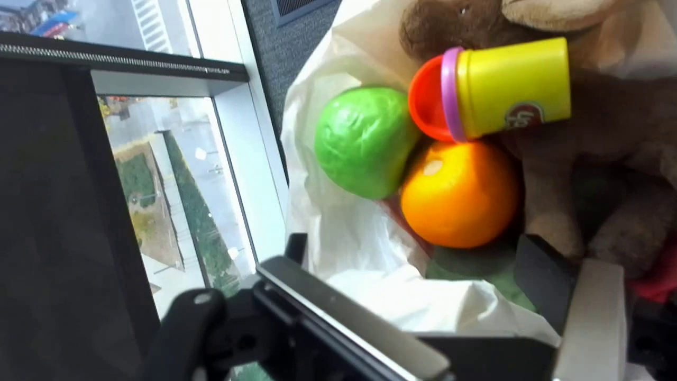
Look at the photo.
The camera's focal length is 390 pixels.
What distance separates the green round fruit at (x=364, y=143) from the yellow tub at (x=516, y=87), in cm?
9.6
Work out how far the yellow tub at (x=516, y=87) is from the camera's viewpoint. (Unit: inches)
7.3
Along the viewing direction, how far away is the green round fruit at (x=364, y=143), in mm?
251
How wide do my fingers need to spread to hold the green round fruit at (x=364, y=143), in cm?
6.9
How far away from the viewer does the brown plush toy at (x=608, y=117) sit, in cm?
20.2
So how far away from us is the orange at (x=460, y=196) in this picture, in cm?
23.4
